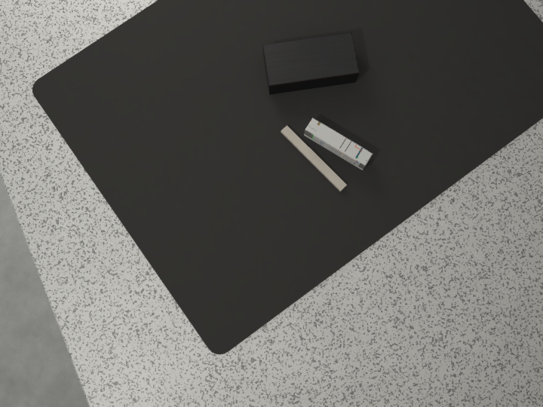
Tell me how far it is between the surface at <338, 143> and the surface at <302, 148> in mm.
43
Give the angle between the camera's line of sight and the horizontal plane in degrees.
81
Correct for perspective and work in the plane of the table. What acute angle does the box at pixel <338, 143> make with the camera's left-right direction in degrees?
32
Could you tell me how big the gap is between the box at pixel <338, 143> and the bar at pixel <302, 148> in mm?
7
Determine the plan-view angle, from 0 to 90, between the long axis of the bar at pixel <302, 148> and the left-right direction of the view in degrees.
46
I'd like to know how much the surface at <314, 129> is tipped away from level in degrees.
1
